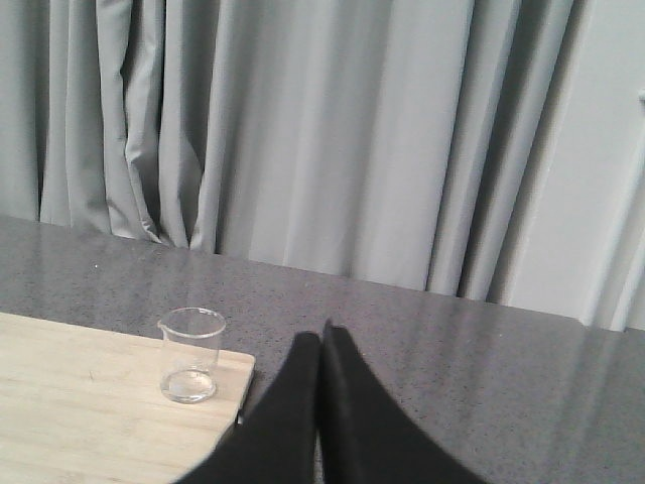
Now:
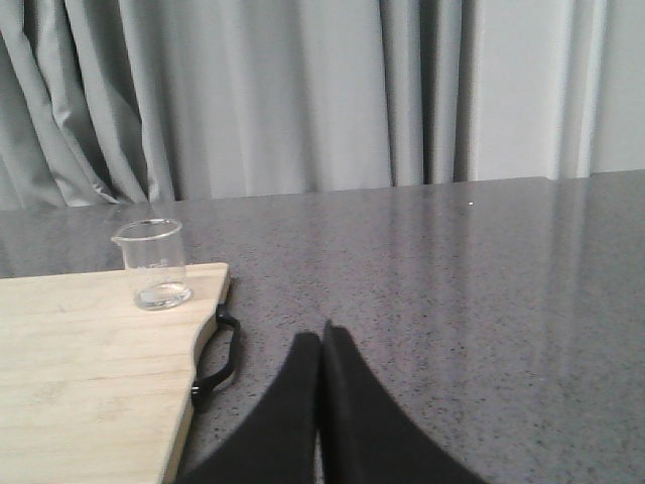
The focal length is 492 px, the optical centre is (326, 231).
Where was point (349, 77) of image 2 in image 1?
[408, 179]
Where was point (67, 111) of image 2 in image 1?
[138, 151]
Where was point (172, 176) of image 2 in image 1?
[217, 229]
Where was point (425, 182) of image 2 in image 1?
[458, 294]
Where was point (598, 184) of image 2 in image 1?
[630, 342]
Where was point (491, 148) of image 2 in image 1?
[530, 278]
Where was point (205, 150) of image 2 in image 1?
[254, 211]
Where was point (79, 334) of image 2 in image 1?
[103, 414]
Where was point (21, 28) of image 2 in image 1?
[119, 69]
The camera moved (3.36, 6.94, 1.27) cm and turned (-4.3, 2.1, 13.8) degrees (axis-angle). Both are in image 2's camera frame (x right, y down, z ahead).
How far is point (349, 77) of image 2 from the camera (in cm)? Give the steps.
Match in image 1: (408, 179)
Lens distortion: small
Corrected for the turn = (408, 179) rotated by (4.3, -2.1, -13.8) degrees = (371, 126)
Disparity in y = 126 - 77 = 49 px
Pixels from centre = 126 - 231 = -105 px
Depth = (focal length · move down - pixels from centre · move ahead) / disparity = (492 · 6.94 - (-105) · 1.27) / 49 = (3414.48 - (-133.35)) / 49 = 3547.83 / 49 = 72.4 cm
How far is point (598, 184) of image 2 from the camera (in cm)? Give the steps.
Match in image 1: (630, 342)
Lens distortion: small
Corrected for the turn = (630, 342) rotated by (4.3, -2.1, -13.8) degrees = (616, 231)
Disparity in y = 231 - 184 = 47 px
Pixels from centre = 231 - 231 = 0 px
Depth = (focal length · move down - pixels from centre · move ahead) / disparity = (492 · 6.94 - 0 · 1.27) / 47 = (3414.48 - 0) / 47 = 3414.48 / 47 = 72.6 cm
